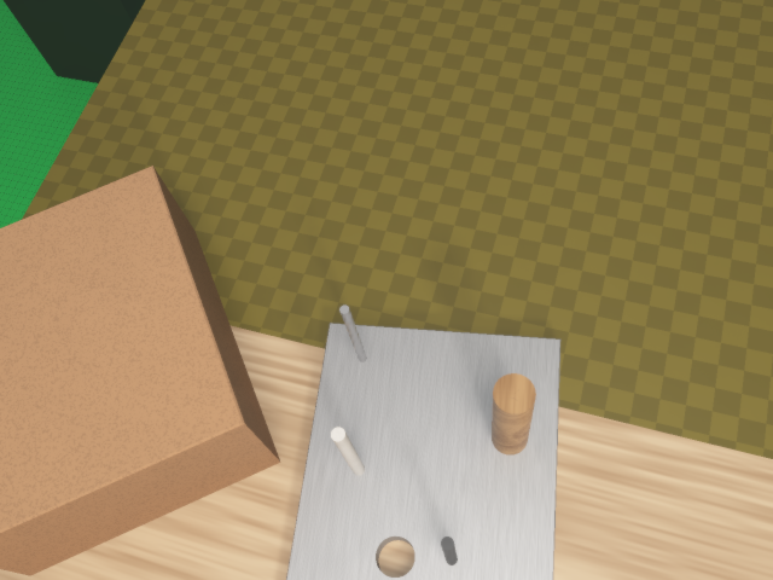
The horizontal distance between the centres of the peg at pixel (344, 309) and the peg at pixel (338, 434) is 53 mm.
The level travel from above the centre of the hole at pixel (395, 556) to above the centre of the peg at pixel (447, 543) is 24 mm.
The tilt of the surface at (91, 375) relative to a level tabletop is 0 deg.
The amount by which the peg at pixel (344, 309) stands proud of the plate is 55 mm.
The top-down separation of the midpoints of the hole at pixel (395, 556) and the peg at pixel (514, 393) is 71 mm.
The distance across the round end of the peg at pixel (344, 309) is 4 mm.
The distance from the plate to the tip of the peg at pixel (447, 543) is 43 mm.
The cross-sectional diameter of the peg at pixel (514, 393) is 16 mm.
